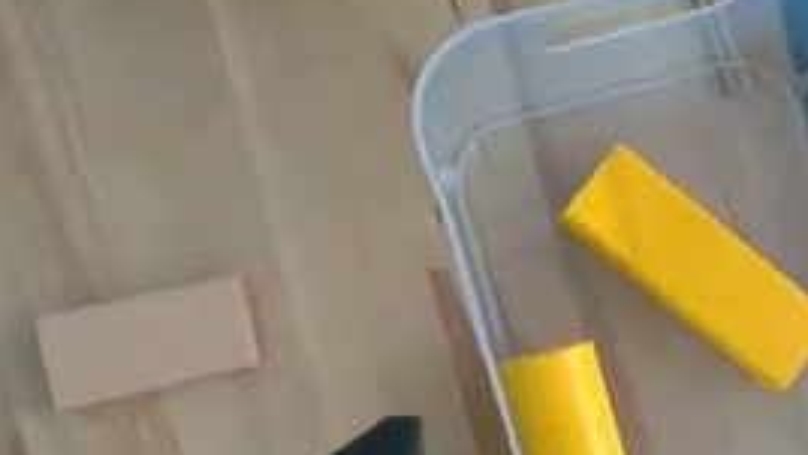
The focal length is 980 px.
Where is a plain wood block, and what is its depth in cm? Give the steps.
Pixel: (149, 342)
Opposite edges: (47, 365), (250, 321)
Span in the image = √((250 − 47)² + (365 − 321)²) = 208 px
True span ≈ 6.1 cm
Distance from the camera = focal length × true span ÷ span in the image = 980 × 6.1 ÷ 208 = 28.7 cm
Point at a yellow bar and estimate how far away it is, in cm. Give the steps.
Pixel: (652, 233)
Opposite edges: (669, 306), (728, 233)
Span in the image = √((728 − 669)² + (306 − 233)²) = 94 px
True span ≈ 3.0 cm
Distance from the camera = focal length × true span ÷ span in the image = 980 × 3.0 ÷ 94 = 31.3 cm
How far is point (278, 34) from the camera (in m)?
0.318
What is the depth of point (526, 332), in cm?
32.3
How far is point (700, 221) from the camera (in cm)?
30.9
